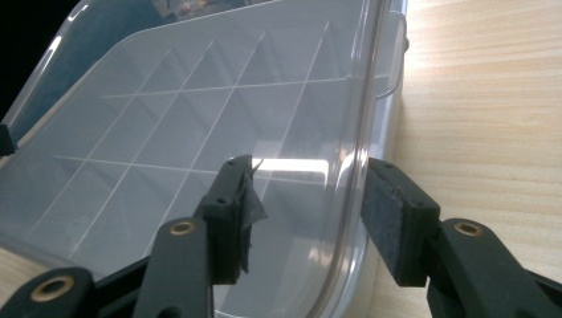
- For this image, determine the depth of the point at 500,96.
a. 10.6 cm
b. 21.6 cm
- b
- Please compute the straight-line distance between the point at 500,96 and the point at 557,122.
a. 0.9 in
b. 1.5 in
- b
